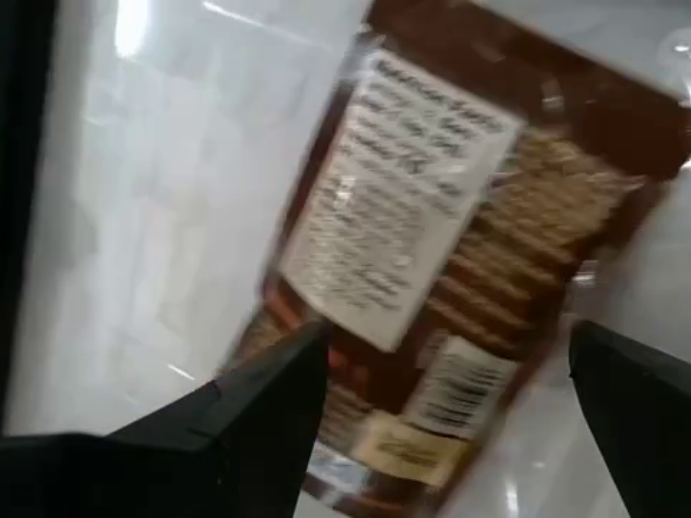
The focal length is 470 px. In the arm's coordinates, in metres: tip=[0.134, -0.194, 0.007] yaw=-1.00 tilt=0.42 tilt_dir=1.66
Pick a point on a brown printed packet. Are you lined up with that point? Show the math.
Brown printed packet: pixel (444, 259)
Where the gripper would land: (464, 328)
Gap right in the picture ≈ -0.006 m
Gap up in the picture ≈ 0.017 m
Picture right, in the arm's axes = (cos(yaw), sin(yaw)) = (cos(-1.00), sin(-1.00)) = (0.540, -0.841)
Picture up, in the arm's axes = (-sin(yaw), cos(yaw)) = (0.841, 0.540)
Move = gap right × picture right + gap up × picture up = -0.006 × (0.540, -0.841) + 0.017 × (0.841, 0.540) = (0.011, 0.014) m
Target = tip + move = (0.134, -0.194) + (0.011, 0.014) = (0.145, -0.180) m
Length of the move = √(0.011² + 0.014²) = 0.018 m
Lined up (within 0.02 m)? 0.018 < 0.02, so yes
